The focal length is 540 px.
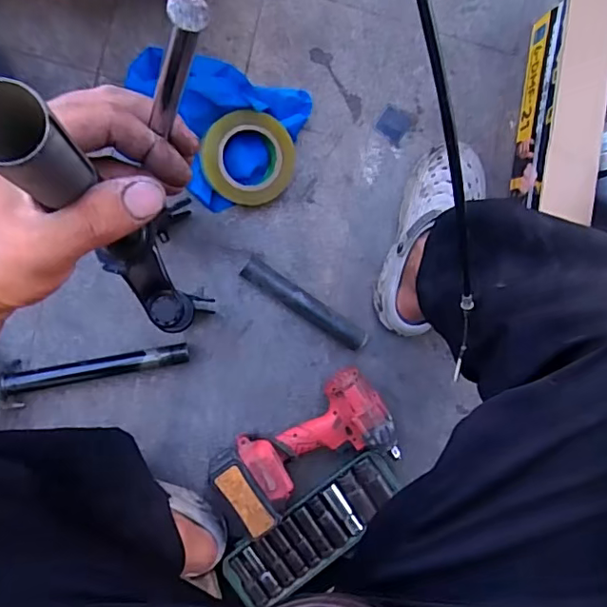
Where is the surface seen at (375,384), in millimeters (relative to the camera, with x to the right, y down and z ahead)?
(109, 123, 814)

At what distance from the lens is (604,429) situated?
311mm

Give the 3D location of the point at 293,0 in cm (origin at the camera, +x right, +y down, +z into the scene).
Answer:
(-1.5, -44.8, 79.6)

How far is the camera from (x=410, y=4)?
0.829m

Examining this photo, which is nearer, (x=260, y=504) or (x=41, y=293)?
(x=41, y=293)

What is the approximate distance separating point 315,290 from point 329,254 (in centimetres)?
5.9

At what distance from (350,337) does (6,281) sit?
1.869 ft

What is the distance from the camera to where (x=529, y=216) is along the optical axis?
49.7 centimetres

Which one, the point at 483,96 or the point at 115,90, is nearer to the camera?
the point at 115,90

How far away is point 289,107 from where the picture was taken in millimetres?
765

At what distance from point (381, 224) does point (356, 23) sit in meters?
0.306

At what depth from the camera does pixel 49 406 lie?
74.0cm

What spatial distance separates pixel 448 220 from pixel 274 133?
260 mm

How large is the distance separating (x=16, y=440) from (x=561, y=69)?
67.0 centimetres

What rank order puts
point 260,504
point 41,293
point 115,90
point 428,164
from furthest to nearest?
point 428,164
point 260,504
point 115,90
point 41,293

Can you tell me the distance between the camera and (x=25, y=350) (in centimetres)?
73.3

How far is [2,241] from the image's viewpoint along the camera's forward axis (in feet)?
0.770

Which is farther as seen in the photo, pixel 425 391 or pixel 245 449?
pixel 425 391

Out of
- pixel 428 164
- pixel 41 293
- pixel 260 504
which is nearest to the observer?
pixel 41 293

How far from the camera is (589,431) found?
1.029 feet

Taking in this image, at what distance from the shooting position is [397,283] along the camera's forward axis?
2.472 feet

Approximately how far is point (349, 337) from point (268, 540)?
31.0cm

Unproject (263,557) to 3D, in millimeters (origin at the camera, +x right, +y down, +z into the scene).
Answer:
(-57, 358, 761)
